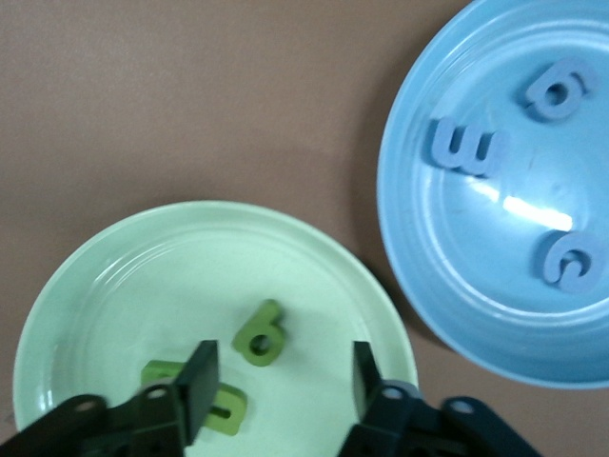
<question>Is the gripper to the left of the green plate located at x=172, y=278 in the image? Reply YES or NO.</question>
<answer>NO</answer>
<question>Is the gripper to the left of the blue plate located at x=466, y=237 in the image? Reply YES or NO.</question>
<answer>YES</answer>
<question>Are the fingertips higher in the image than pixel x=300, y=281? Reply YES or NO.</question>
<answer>NO.</answer>
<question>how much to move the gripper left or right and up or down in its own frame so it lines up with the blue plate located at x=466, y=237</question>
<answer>Right 0.093 m, up 0.057 m.</answer>
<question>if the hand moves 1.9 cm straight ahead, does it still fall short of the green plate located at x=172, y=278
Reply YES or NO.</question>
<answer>YES</answer>
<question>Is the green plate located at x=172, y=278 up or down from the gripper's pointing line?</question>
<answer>Up.</answer>
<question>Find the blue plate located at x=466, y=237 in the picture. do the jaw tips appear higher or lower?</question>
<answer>Lower.</answer>
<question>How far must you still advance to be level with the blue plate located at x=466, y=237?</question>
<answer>0.032 m.</answer>
